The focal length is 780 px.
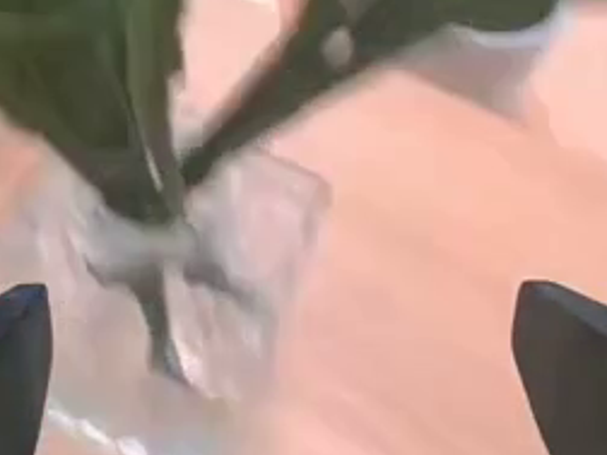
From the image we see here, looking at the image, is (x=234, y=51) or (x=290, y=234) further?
(x=234, y=51)

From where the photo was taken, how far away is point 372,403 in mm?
200

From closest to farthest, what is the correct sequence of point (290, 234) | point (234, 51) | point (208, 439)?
1. point (208, 439)
2. point (290, 234)
3. point (234, 51)

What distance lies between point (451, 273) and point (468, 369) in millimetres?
28

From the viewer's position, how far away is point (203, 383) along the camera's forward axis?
0.638ft

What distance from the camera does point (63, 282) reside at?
0.20 meters

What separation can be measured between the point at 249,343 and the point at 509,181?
0.10 metres

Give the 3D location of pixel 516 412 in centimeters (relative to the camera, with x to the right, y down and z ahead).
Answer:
(5.2, 4.6, 20.6)

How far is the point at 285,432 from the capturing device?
0.19m

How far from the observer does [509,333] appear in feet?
0.71

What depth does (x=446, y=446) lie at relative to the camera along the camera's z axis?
198 mm

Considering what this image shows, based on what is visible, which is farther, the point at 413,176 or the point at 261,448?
the point at 413,176

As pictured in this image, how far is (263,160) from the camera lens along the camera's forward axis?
0.23 m

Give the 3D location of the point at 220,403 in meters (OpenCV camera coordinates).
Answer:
(-0.021, 0.043, 0.193)

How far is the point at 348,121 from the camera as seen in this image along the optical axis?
24.4 cm

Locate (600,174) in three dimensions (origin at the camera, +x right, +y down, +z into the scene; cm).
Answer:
(9.0, -1.7, 25.3)

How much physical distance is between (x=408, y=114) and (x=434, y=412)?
0.310ft

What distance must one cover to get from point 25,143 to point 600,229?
0.17 m

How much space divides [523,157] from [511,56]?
0.16 metres

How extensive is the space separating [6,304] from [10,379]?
11 millimetres

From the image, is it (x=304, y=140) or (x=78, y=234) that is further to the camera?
(x=304, y=140)

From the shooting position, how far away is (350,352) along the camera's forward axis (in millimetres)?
206

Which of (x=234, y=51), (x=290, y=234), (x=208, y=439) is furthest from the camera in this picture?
(x=234, y=51)
